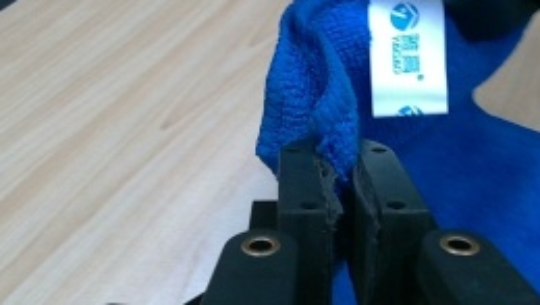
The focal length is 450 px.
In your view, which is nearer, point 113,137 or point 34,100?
point 113,137

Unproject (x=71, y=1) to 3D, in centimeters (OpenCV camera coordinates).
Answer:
(-13.9, -10.6, 33.6)

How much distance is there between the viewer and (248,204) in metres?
0.206

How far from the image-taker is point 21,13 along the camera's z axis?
33.4 centimetres

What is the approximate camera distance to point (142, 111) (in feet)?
0.836

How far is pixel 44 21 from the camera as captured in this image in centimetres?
32.3

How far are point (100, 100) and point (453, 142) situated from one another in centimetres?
19.2

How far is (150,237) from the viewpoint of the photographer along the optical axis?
0.203m

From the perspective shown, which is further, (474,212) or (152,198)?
(152,198)

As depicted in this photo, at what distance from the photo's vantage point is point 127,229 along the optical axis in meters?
0.207

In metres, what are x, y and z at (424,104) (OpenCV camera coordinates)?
(0.044, -0.013, 0.126)

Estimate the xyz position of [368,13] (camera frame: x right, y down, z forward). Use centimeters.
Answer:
(2.8, -3.9, 12.9)

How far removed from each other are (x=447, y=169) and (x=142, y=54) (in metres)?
0.192

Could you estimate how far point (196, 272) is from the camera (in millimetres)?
189

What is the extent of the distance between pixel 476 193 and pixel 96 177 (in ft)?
0.589

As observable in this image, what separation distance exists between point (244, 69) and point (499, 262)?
0.724 ft

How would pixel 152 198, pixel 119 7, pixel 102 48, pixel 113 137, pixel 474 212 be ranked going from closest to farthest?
pixel 474 212
pixel 152 198
pixel 113 137
pixel 102 48
pixel 119 7

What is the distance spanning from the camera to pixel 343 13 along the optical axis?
5.12 inches

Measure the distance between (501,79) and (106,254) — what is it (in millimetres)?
213

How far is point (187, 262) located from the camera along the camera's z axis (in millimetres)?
192

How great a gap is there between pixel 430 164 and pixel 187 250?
0.376ft

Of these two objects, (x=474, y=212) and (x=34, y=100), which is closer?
(x=474, y=212)

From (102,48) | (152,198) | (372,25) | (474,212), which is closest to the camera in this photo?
(372,25)
